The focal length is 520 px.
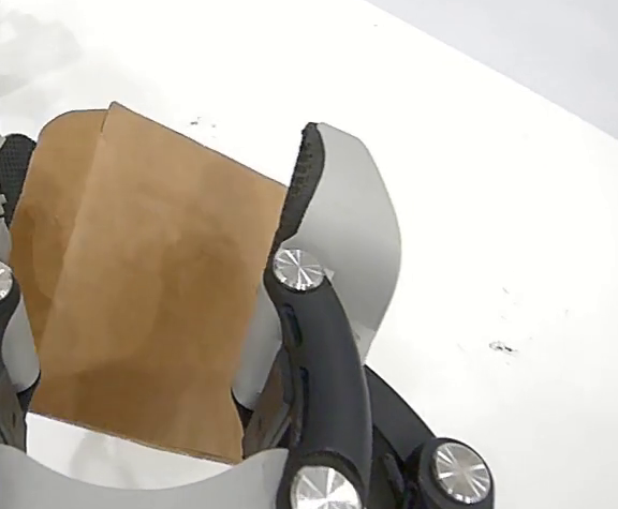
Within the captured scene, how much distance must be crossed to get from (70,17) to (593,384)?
0.32 metres

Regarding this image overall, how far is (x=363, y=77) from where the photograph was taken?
0.977 ft

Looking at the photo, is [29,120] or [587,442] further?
[587,442]

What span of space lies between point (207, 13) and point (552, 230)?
0.719ft

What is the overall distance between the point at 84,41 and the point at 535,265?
26.5 cm

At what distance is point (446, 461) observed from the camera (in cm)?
8.0

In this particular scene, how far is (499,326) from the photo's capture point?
0.28 metres

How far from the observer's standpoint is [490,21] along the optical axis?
1212mm

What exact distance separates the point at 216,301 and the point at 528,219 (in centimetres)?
21.4

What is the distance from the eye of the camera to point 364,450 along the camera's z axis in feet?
0.24

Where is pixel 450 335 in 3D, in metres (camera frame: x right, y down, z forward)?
(0.060, 0.038, 0.271)

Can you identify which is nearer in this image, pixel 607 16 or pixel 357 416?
pixel 357 416

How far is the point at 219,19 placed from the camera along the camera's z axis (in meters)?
0.28

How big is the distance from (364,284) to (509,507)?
0.20 metres

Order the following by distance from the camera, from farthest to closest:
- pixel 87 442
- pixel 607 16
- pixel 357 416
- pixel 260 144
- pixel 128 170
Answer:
pixel 607 16 → pixel 260 144 → pixel 87 442 → pixel 128 170 → pixel 357 416

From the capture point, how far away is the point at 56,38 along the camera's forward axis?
9.87 inches

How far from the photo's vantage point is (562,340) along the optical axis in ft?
0.94

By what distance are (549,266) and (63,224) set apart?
0.25 m

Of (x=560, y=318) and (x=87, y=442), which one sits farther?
(x=560, y=318)

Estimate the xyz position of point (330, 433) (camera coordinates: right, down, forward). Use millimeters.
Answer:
(1, 22, 71)

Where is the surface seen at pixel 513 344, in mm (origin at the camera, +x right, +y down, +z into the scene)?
(89, 41, 279)

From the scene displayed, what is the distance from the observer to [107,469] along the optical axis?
213mm

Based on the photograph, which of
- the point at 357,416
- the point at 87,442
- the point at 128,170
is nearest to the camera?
the point at 357,416
